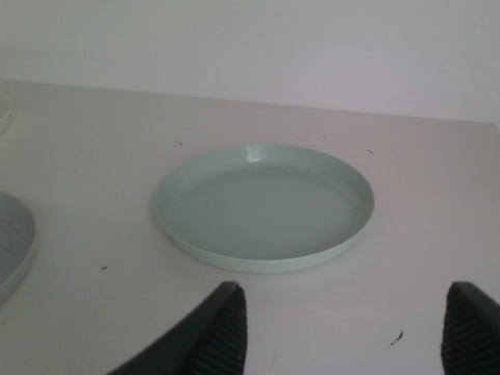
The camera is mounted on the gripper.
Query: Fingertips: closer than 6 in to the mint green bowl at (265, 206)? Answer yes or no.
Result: No
